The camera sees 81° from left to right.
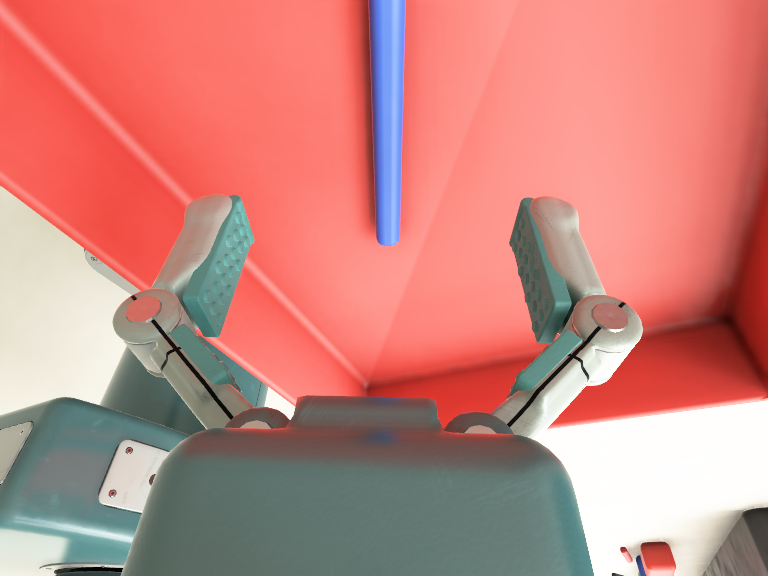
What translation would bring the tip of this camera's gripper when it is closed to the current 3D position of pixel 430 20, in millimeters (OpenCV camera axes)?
(14, -58, 10)

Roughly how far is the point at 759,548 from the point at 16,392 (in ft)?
3.939

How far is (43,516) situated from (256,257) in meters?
0.208

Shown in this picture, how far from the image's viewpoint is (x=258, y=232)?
0.195 meters

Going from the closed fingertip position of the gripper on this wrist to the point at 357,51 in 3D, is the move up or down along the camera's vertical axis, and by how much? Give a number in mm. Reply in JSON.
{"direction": "up", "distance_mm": 53}

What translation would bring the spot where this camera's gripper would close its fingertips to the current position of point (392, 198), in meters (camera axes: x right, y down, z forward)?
(0.004, -0.014, 0.048)

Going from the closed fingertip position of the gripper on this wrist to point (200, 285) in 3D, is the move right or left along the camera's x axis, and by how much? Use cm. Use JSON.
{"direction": "left", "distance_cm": 3.8}

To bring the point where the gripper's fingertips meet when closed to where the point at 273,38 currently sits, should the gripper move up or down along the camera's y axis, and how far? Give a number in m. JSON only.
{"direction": "up", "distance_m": 0.056}

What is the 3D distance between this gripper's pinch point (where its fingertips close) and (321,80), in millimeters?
57

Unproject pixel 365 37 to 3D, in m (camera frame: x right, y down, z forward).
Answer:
(-0.005, -0.074, 0.133)

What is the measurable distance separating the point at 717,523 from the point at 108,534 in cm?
69.2

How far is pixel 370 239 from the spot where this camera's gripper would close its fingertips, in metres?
0.078

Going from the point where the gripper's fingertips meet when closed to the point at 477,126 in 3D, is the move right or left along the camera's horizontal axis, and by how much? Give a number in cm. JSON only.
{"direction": "right", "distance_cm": 3.3}

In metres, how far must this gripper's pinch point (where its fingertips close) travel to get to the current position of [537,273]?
0.043

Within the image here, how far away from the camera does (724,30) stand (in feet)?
0.422

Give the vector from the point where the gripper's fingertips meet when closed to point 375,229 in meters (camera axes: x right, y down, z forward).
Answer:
(-0.003, -0.006, 0.073)

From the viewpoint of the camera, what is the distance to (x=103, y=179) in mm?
149

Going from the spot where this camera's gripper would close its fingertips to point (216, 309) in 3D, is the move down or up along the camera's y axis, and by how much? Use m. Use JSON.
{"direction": "down", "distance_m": 0.024}

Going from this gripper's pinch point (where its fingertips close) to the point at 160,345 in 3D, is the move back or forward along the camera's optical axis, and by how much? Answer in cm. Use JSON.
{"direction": "back", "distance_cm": 3.3}

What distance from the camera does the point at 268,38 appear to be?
0.134 metres
